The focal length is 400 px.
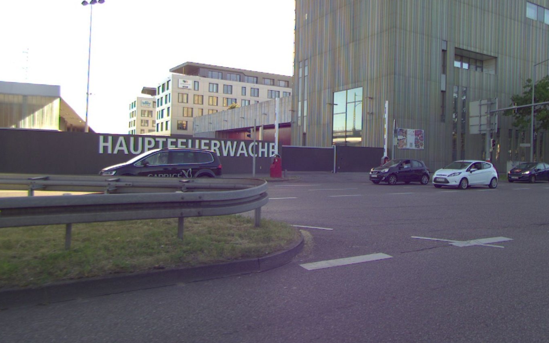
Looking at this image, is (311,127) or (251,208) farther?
(311,127)

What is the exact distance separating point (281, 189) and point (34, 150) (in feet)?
50.7

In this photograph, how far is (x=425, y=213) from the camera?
9598 millimetres

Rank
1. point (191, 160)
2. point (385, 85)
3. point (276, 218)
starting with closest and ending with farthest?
point (276, 218) < point (191, 160) < point (385, 85)

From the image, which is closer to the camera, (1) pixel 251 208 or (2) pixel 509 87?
(1) pixel 251 208

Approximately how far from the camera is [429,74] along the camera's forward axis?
124 feet

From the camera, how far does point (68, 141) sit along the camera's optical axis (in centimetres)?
2337

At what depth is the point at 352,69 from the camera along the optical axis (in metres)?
40.0

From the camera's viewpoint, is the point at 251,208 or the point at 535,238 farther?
the point at 535,238

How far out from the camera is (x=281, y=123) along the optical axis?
5813cm

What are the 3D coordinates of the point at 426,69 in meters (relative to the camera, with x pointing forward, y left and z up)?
(37.63, -14.69, 9.46)

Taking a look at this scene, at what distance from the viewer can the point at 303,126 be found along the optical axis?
4820cm

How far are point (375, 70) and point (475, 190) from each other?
75.9 feet

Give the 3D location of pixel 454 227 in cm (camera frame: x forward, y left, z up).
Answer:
(771, -349, -105)

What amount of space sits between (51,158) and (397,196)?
19375mm

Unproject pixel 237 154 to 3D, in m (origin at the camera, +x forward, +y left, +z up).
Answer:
(28.50, 2.60, 1.20)

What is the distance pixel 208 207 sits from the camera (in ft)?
16.9

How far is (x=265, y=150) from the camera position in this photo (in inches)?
1164

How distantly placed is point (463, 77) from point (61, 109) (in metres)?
38.1

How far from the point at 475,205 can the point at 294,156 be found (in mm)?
20805

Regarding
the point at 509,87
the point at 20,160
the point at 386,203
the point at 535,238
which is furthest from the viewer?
the point at 509,87

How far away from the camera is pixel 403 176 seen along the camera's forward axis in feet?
77.4

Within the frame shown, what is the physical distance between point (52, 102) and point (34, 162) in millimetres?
3401
